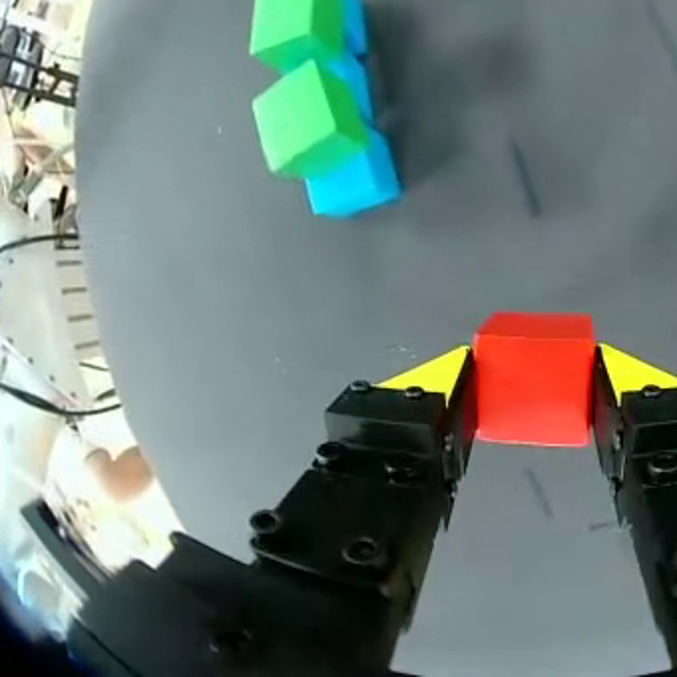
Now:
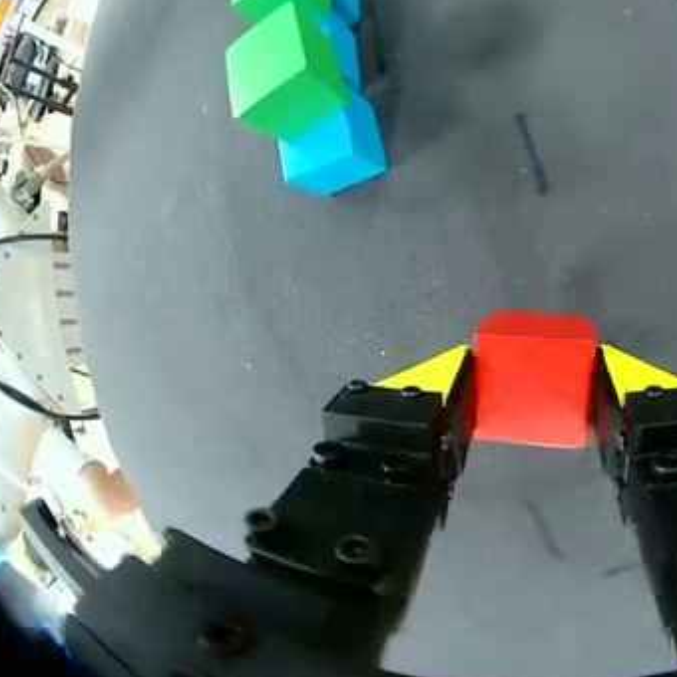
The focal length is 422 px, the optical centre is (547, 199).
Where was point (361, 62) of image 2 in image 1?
[371, 93]
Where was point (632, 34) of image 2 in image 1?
[616, 69]
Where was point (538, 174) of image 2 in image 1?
[532, 200]
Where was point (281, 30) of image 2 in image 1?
[306, 90]
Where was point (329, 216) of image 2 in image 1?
[348, 232]
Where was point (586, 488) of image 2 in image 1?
[574, 458]
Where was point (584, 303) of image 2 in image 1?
[571, 306]
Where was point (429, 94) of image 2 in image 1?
[434, 124]
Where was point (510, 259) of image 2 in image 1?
[510, 271]
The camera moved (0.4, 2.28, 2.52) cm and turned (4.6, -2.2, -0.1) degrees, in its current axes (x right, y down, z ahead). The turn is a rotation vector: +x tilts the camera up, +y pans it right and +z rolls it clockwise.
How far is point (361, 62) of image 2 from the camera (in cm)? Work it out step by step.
In image 1: (371, 93)
Lens distortion: too large to triangulate
Estimated depth: about 16.3 cm
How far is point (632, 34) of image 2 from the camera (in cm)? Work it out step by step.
In image 1: (616, 69)
Lens distortion: too large to triangulate
Estimated depth: about 15.8 cm
